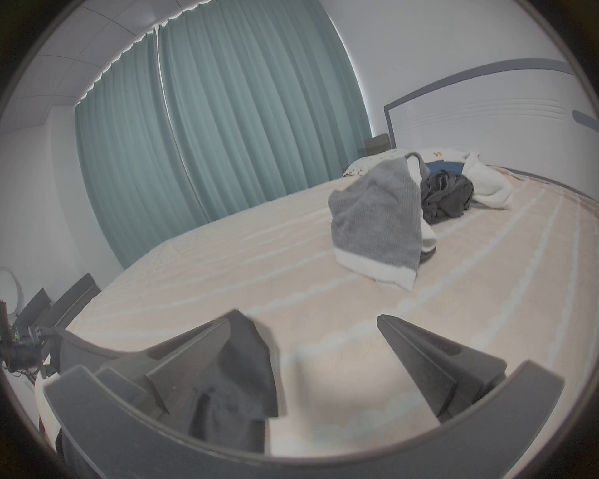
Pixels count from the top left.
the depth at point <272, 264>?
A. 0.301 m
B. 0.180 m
A.
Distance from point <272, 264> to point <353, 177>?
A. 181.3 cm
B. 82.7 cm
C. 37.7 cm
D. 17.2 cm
B.
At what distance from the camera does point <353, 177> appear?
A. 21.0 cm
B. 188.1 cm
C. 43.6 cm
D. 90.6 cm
D.
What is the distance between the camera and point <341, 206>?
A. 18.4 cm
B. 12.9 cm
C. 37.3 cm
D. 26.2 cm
D.
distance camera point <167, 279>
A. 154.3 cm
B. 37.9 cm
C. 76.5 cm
B.
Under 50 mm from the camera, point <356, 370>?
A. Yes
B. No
B.
